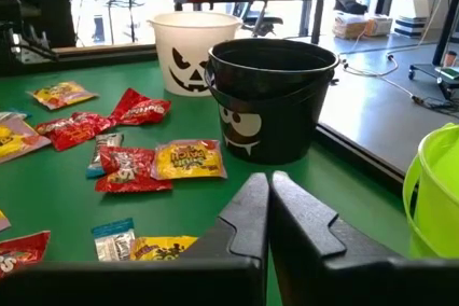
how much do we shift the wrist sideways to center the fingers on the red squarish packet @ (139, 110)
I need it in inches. Left 5.9 in
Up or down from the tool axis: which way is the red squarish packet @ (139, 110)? Down
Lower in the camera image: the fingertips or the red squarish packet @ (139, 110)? The fingertips
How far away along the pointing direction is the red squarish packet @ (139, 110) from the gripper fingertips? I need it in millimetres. 372 mm
